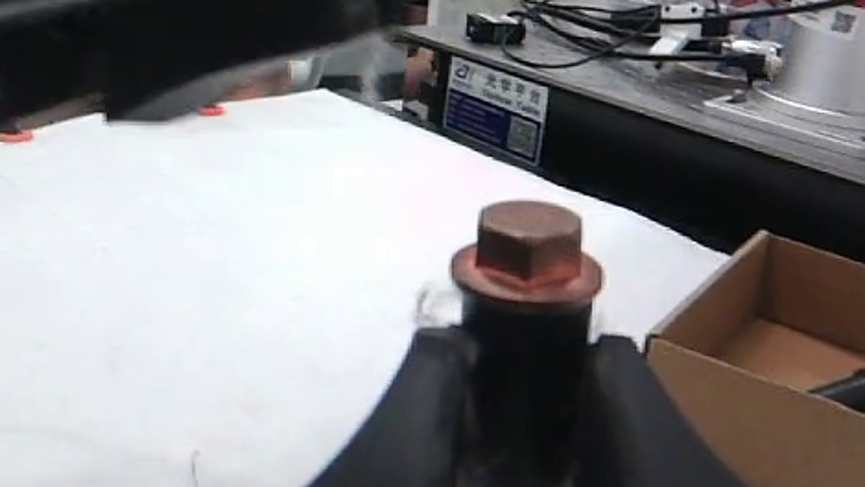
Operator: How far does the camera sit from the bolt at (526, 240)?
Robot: The camera is 4.2 in from the bolt at (526, 240).
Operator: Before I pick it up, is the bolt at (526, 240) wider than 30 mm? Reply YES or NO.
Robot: NO.
